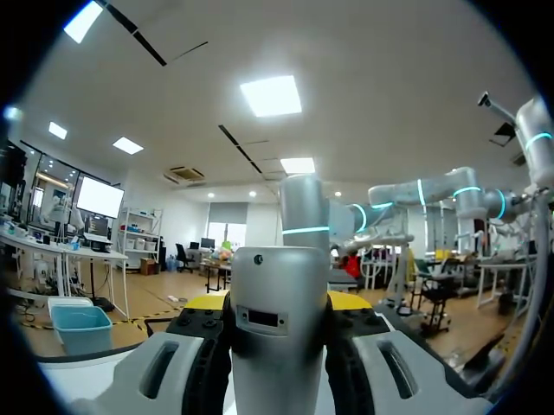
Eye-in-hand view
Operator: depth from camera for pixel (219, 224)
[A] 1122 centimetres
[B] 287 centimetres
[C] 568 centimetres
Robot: C
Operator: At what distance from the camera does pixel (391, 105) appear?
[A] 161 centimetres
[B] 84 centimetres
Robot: A
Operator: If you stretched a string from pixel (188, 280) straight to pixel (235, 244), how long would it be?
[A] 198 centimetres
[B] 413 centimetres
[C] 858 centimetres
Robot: A
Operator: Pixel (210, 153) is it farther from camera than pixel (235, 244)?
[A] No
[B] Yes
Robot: A
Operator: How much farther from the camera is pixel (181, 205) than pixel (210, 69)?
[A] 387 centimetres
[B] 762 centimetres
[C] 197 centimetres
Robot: A
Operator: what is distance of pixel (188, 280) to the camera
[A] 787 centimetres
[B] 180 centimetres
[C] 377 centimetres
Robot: C
